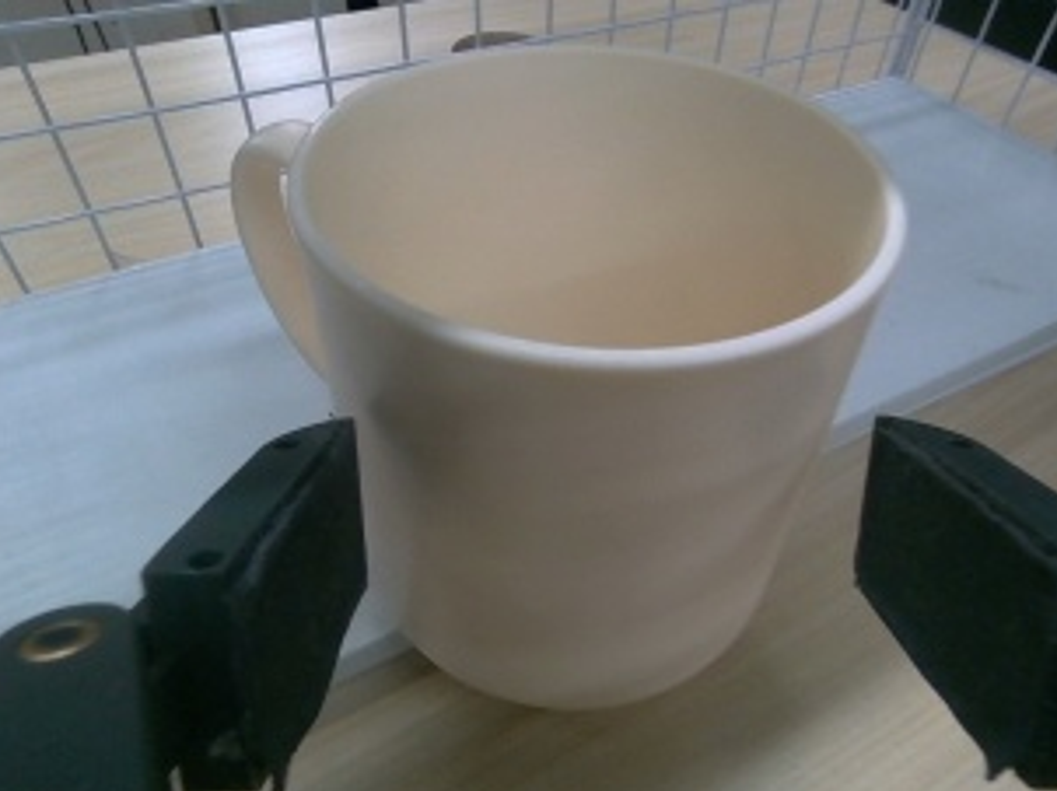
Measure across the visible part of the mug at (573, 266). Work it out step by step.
Real size ≈ 11.3 cm
Edges: (417, 649), (660, 56)
Size in pixels = √((660 − 417)² + (649 − 56)²) = 641 px
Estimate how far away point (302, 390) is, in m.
0.201
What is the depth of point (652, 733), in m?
0.157
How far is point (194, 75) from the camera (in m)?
0.366
